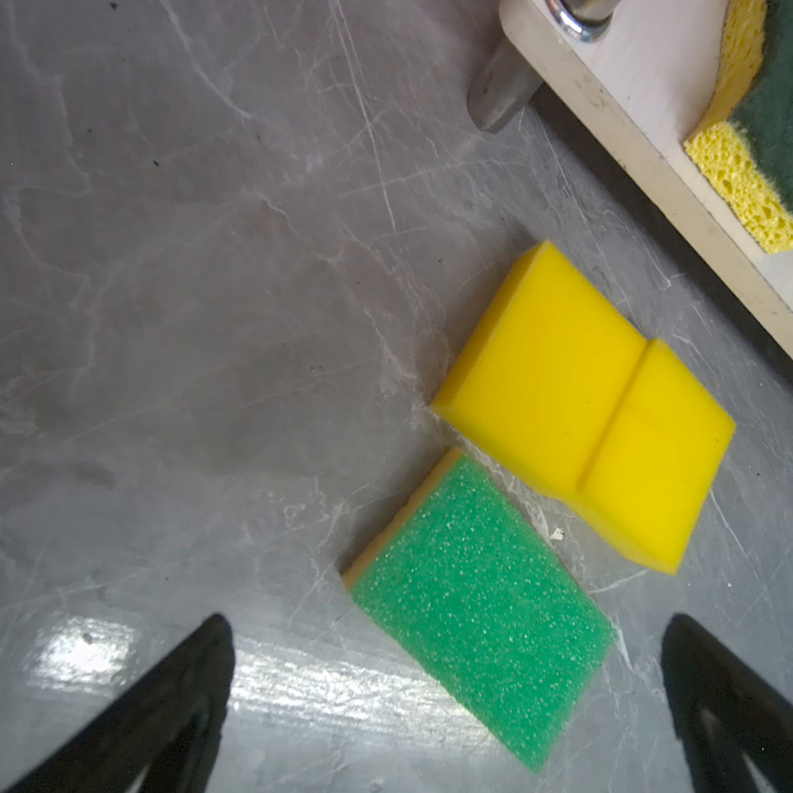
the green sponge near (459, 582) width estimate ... 0.068 metres
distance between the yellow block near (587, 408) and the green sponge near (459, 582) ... 0.090 metres
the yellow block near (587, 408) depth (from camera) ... 0.203 metres
